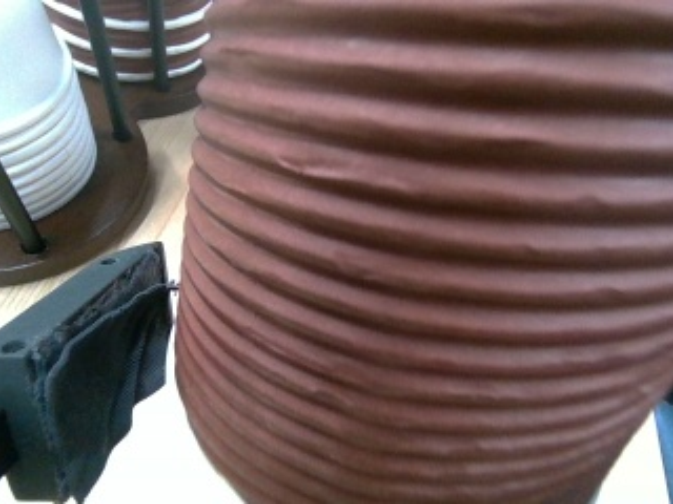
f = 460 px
(1) camera to the spot at pixel <24, 76> distance pls
(in cm)
Solution: 14.2 cm
(2) The spot at pixel <36, 133> — depth (cm)?
Solution: 15.3 cm
(3) Depth reading at the spot at pixel <186, 173> (cm)?
Solution: 22.0 cm
(4) What's the distance to the spot at pixel <137, 190> from the camera position (cm)?
Solution: 19.7 cm
